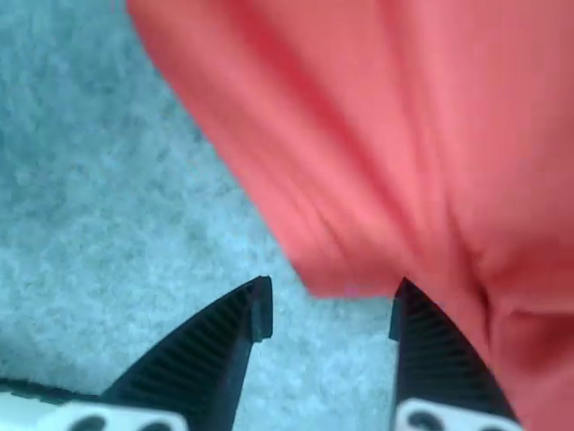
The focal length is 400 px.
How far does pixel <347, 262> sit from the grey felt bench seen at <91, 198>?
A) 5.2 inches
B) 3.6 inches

B

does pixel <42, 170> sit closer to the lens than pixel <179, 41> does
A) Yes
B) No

B

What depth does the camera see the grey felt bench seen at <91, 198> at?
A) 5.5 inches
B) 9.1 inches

A

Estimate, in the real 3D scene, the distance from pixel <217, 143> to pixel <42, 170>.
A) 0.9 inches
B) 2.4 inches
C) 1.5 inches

B

